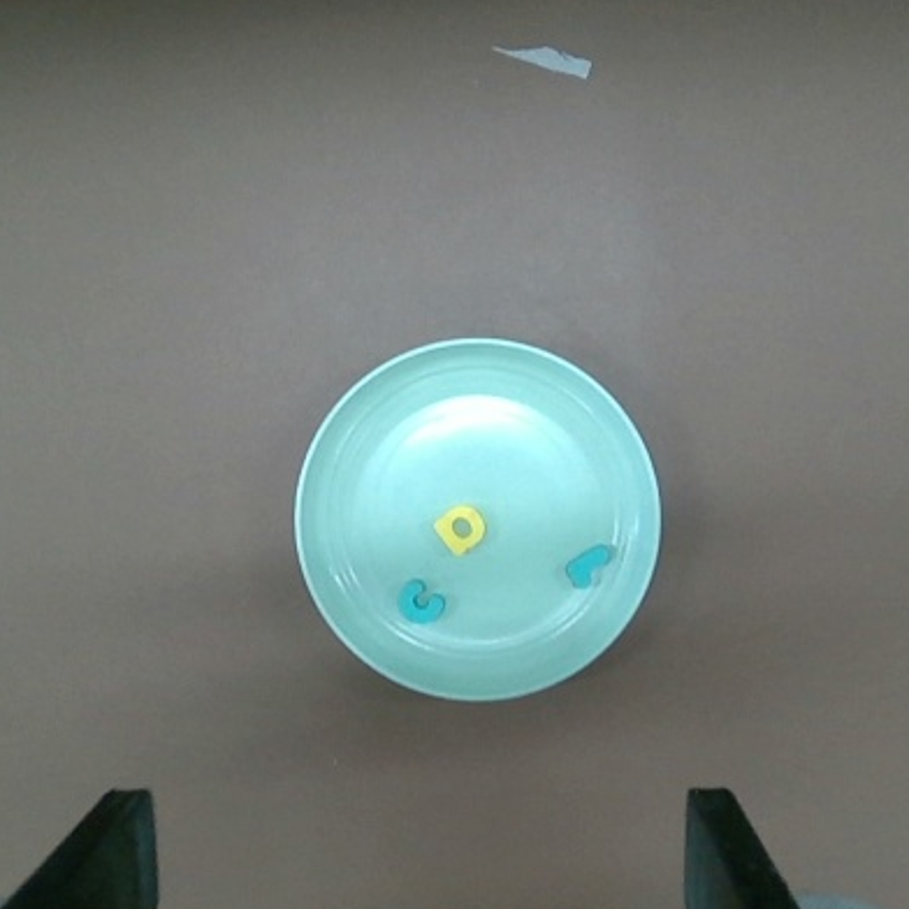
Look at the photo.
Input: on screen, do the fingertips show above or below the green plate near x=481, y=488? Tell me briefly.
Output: In the shot, the fingertips are below the green plate near x=481, y=488.
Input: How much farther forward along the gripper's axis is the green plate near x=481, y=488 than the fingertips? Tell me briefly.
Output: 0.346 meters or so.
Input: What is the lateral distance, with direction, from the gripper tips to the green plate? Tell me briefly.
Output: 0.010 meters to the right or so.
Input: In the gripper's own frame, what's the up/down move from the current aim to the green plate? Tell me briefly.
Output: It's 0.021 meters up.
